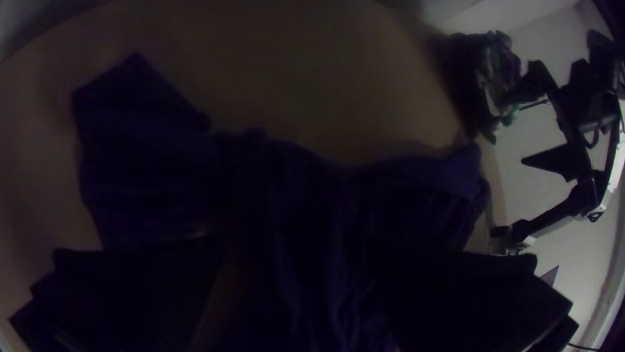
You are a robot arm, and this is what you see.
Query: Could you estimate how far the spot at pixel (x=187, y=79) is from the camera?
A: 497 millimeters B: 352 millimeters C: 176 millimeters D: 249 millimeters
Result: C: 176 millimeters
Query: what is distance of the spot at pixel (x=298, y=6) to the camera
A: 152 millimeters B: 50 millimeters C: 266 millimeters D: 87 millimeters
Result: C: 266 millimeters
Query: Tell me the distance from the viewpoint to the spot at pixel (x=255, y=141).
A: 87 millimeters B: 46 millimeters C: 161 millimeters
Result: C: 161 millimeters
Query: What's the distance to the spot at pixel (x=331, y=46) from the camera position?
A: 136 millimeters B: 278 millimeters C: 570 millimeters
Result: B: 278 millimeters
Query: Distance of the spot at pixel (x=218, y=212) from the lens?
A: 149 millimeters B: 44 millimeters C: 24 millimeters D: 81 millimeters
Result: A: 149 millimeters
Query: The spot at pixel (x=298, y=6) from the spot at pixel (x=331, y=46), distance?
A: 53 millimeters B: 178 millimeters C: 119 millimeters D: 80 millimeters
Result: D: 80 millimeters
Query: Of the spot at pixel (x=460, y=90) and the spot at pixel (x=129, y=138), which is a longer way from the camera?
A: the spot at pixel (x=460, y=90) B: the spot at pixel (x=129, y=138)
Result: A: the spot at pixel (x=460, y=90)
